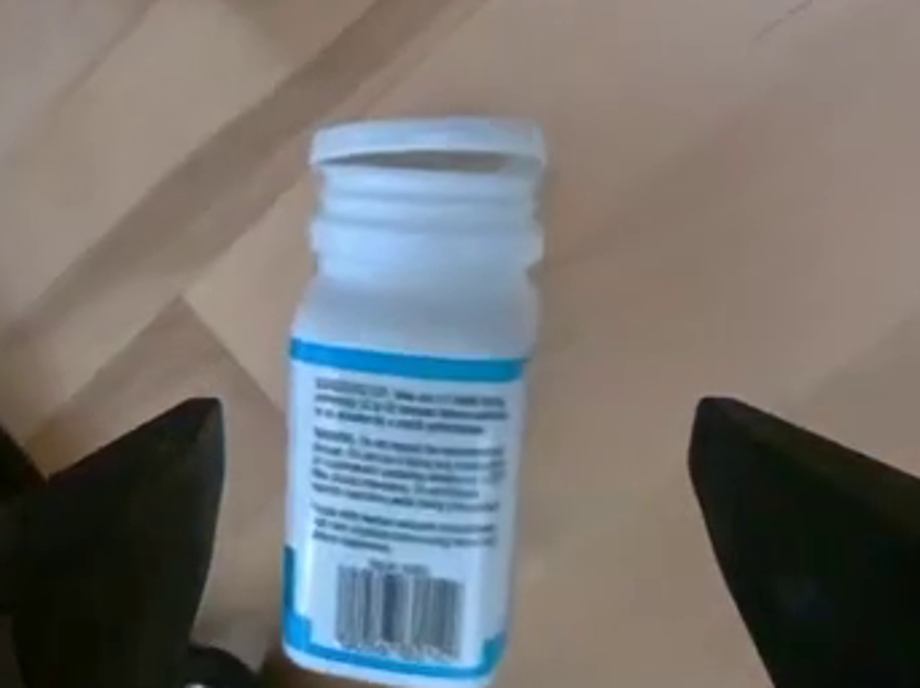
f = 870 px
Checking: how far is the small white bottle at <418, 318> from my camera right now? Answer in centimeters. approx. 11 centimeters
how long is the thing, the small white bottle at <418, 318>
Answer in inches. approx. 3 inches
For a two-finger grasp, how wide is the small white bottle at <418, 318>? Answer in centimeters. approx. 3 centimeters
